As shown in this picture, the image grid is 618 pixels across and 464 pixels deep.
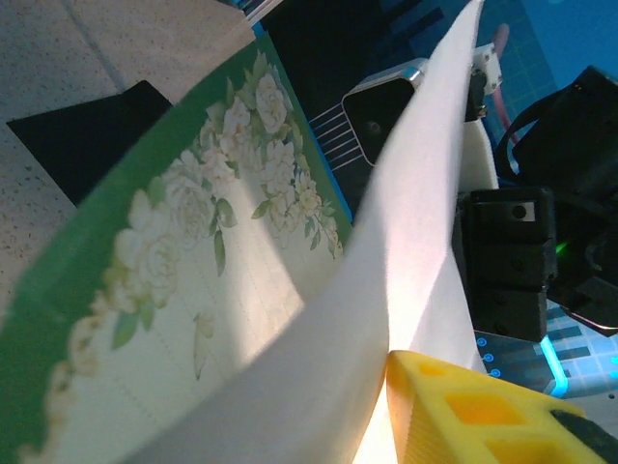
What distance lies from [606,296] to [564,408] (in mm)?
205

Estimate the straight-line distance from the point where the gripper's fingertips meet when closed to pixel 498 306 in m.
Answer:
0.115

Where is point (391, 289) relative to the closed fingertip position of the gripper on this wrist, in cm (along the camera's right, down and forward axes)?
(2.1, -1.9, 0.7)

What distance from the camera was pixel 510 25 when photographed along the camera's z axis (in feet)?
1.968

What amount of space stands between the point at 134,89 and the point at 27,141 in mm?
131

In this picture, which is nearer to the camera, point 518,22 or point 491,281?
point 491,281

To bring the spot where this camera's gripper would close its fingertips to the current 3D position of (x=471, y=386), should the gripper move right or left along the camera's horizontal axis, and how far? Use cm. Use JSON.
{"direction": "right", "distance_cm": 3.0}

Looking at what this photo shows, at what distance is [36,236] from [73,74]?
170 mm

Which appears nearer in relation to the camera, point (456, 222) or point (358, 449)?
point (358, 449)

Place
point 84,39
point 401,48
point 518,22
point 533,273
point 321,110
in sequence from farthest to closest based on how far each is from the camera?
1. point 321,110
2. point 401,48
3. point 518,22
4. point 84,39
5. point 533,273

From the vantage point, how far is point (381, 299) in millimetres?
95

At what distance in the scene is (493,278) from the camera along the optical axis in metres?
0.172

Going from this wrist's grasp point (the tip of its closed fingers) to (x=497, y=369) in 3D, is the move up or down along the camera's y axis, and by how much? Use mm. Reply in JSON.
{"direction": "down", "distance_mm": 241}

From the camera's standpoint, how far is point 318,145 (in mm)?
785

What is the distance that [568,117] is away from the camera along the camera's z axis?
0.201 metres

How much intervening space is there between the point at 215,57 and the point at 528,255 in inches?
21.30

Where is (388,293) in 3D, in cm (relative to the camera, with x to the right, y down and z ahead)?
(2.1, 1.6, 9.8)

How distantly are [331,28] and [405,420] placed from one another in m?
0.775

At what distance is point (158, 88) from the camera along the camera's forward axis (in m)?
0.438

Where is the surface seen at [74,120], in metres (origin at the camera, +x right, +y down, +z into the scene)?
(-0.210, -0.099, 0.333)

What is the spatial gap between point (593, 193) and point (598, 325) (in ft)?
0.282

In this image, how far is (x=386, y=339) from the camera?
0.096 m

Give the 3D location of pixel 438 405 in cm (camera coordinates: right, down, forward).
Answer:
(2.3, 3.0, 6.5)

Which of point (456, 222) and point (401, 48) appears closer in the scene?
point (456, 222)

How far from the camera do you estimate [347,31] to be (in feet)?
2.327

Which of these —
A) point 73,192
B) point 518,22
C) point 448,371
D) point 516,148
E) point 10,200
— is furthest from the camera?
point 518,22

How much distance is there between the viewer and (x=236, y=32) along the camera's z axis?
0.651 metres
